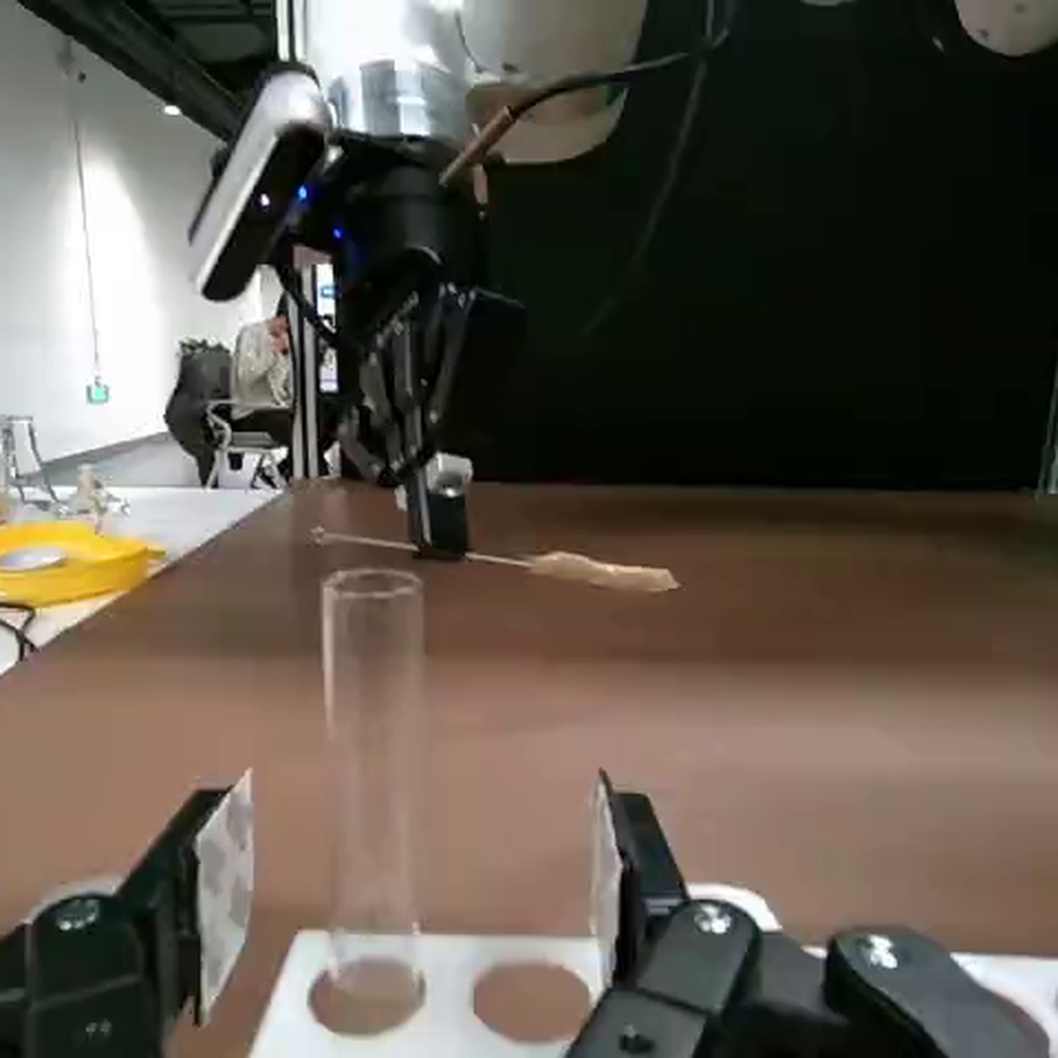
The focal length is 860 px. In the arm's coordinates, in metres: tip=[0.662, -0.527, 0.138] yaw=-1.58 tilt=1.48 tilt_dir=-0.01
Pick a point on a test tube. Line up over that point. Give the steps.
Test tube: pixel (373, 616)
Where the gripper would land: (428, 1006)
Error right in the picture ~ -0.009 m
Error up in the picture ~ 0.005 m
Picture right, in the arm's axes = (cos(yaw), sin(yaw)) = (cos(-1.58), sin(-1.58)) = (-0.009, -1.000)
Picture up, in the arm's axes = (-sin(yaw), cos(yaw)) = (1.000, -0.009)
Move = error right * picture right + error up * picture up = -0.009 * (-0.009, -1.000) + 0.005 * (1.000, -0.009) = (0.005, 0.009) m
New position = tip + move = (0.662, -0.527) + (0.005, 0.009) = (0.667, -0.518) m
Length of the move = sqrt(0.005**2 + 0.009**2) = 0.010 m
Already lined up (within 0.02 m)? 0.010 < 0.02, so yes
